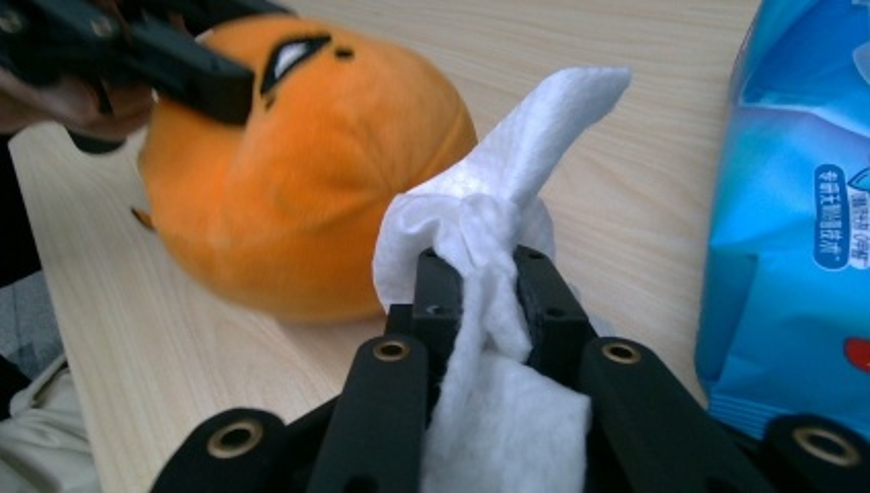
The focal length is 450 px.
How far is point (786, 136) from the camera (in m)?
0.129
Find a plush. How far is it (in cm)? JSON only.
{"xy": [273, 190], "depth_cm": 12.7}
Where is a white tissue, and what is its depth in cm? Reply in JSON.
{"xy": [505, 436], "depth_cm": 6.4}
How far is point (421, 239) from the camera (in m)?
0.101
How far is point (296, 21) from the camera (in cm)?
14.8
